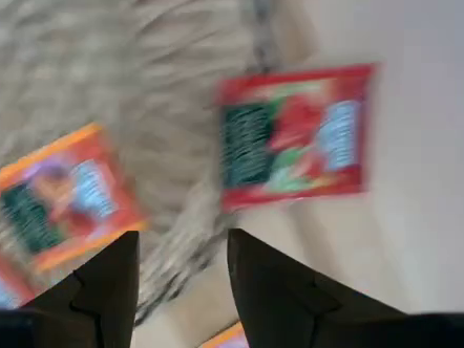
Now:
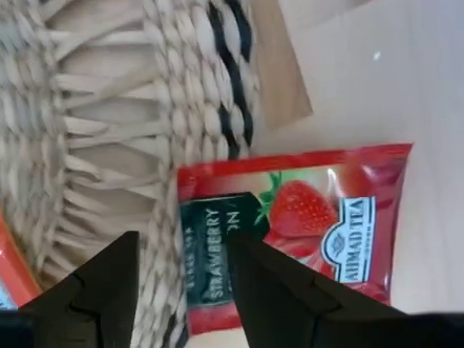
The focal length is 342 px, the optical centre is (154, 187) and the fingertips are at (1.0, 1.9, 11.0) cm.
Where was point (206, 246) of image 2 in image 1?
[241, 136]
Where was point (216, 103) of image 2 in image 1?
[254, 46]
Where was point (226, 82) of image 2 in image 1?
[261, 33]
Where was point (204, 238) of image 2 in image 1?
[239, 130]
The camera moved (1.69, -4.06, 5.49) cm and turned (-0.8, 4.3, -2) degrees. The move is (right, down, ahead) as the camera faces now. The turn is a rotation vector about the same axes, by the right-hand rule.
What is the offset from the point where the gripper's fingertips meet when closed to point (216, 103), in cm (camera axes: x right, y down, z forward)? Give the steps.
In image 1: (254, 46)
Lens distortion: small
Corrected for the turn = (254, 46) rotated by (0.8, -4.3, 2) degrees = (232, 46)
Disparity in y = 46 - 103 = -57 px
Pixels from centre = 46 - 187 = -141 px
Depth = (focal length · move down - pixels from centre · move ahead) / disparity = (342 · (-4.06) - (-141) · 5.49) / (-57) = (-1388.52 - (-774.09)) / (-57) = -614.43 / (-57) = 10.8 cm
Right of the camera = (x - centre x) · depth / focal length = (216 - 154) · 10.8 / 342 = 2.0 cm
Down from the camera = (y - centre y) · depth / focal length = (103 - 187) · 10.8 / 342 = -2.7 cm
Offset = (right, down, depth) - fingertips = (2.0, -2.7, 10.8) - (1.0, 1.9, 11.0) = (1.0, -4.6, -0.2) cm
Is that point where the fingertips would close? no
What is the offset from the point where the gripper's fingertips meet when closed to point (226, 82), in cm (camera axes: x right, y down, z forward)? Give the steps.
In image 1: (261, 33)
Lens distortion: small
Corrected for the turn = (261, 33) rotated by (0.8, -4.3, 2) degrees = (239, 34)
Disparity in y = 34 - 82 = -48 px
Pixels from centre = 34 - 187 = -153 px
Depth = (focal length · move down - pixels from centre · move ahead) / disparity = (342 · (-4.06) - (-153) · 5.49) / (-48) = (-1388.52 - (-839.97)) / (-48) = -548.55 / (-48) = 11.4 cm
Right of the camera = (x - centre x) · depth / focal length = (226 - 154) · 11.4 / 342 = 2.4 cm
Down from the camera = (y - centre y) · depth / focal length = (82 - 187) · 11.4 / 342 = -3.5 cm
Offset = (right, down, depth) - fingertips = (2.4, -3.5, 11.4) - (1.0, 1.9, 11.0) = (1.4, -5.4, 0.4) cm
Is that point where the fingertips would close? no
